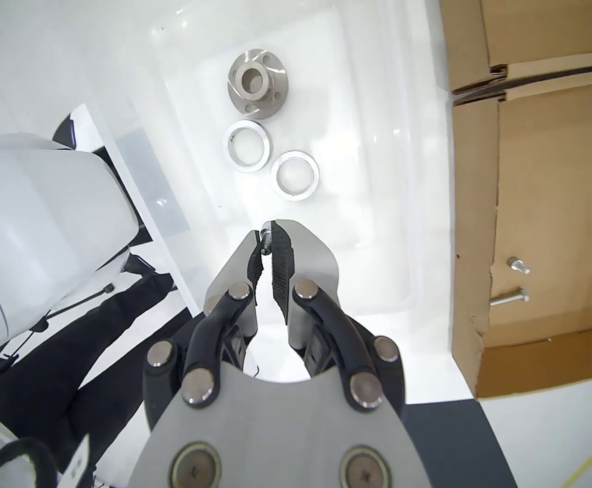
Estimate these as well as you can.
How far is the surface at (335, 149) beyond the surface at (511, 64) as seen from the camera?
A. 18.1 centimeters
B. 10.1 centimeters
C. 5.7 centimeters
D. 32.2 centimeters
B
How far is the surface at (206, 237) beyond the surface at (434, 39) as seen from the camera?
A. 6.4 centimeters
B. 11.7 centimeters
B
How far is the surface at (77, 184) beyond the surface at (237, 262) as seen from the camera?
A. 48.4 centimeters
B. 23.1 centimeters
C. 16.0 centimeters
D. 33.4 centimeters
C
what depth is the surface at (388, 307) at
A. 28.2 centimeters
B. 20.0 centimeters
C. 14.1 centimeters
A
